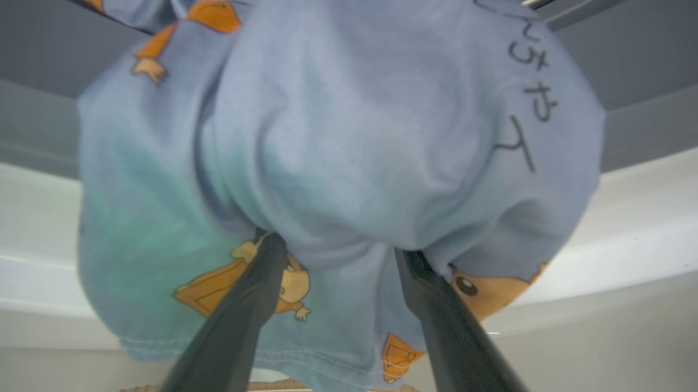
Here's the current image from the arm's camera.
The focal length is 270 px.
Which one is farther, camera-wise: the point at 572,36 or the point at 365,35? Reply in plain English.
Comparing how far the point at 572,36 and the point at 365,35 are from the camera, the farther is the point at 572,36.
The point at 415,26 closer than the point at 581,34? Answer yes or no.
Yes.
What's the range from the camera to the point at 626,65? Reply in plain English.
The point at 626,65 has a depth from the camera of 70mm.
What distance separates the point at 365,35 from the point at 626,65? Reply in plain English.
The point at 365,35 and the point at 626,65 sit about 76mm from each other.
